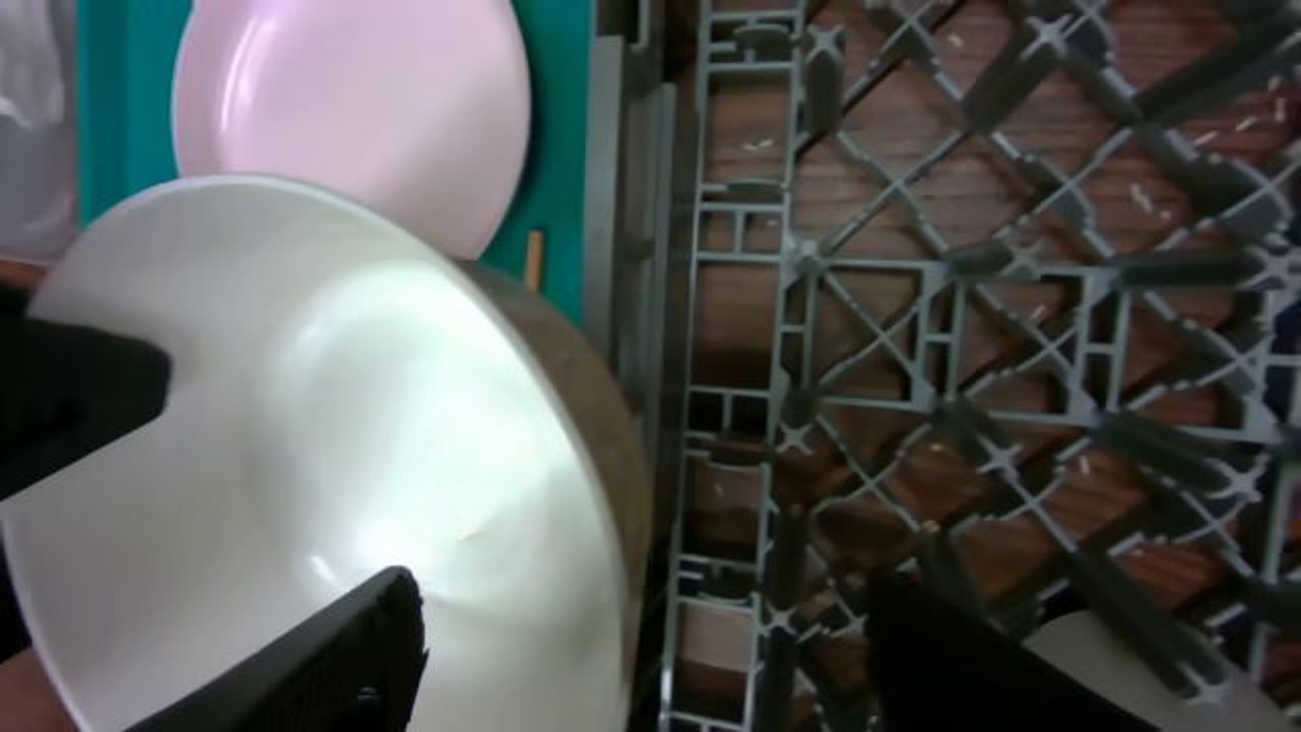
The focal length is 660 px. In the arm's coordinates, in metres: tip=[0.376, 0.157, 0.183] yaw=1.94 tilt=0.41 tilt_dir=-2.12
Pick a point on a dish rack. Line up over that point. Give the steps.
Dish rack: pixel (990, 395)
Spot straight below the gripper: (758, 406)
Offset right in the image ~ 0.084 m
Offset up in the image ~ 0.008 m
Image right, in the arm's axes = (cos(yaw), sin(yaw)) = (cos(1.94), sin(1.94)) = (-0.361, 0.933)
Image up, in the arm's axes = (-sin(yaw), cos(yaw)) = (-0.933, -0.361)
Move = offset right * image right + offset up * image up = 0.084 * (-0.361, 0.933) + 0.008 * (-0.933, -0.361) = (-0.038, 0.075) m
Goal = tip + move = (0.376, 0.157) + (-0.038, 0.075) = (0.338, 0.232) m
Length of the move = sqrt((-0.038)**2 + 0.075**2) = 0.084 m
Lined up already (within 0.02 m)? 0.084 >= 0.02, so no
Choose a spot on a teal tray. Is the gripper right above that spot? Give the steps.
Teal tray: pixel (129, 29)
Spot straight below the gripper: (758, 406)
Offset right in the image ~ -0.327 m
Offset up in the image ~ 0.179 m
Image right, in the arm's axes = (cos(yaw), sin(yaw)) = (cos(1.94), sin(1.94)) = (-0.361, 0.933)
Image up, in the arm's axes = (-sin(yaw), cos(yaw)) = (-0.933, -0.361)
Move = offset right * image right + offset up * image up = -0.327 * (-0.361, 0.933) + 0.179 * (-0.933, -0.361) = (-0.049, -0.370) m
Goal = tip + move = (0.376, 0.157) + (-0.049, -0.370) = (0.327, -0.213) m
Length of the move = sqrt((-0.049)**2 + (-0.370)**2) = 0.373 m
Lined up (within 0.02 m)? 0.373 >= 0.02, so no
